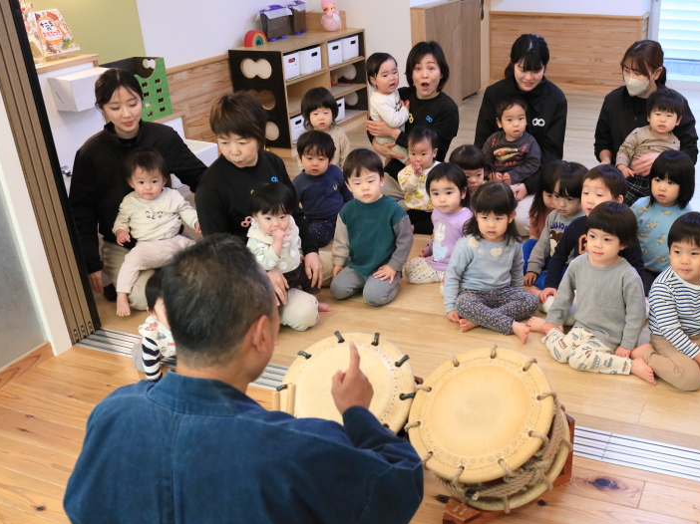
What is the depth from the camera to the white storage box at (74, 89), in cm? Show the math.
Edge pixels: (48, 82), (108, 69)
Actual size parallel to the image plane ≈ 30.3 cm
Size in pixels = √((108 − 48)² + (82 − 69)²) = 61 px
Focal length ≈ 770 px
Depth = focal length × actual size ÷ size in pixels = 770 × 30.3 ÷ 61 = 382.5 cm
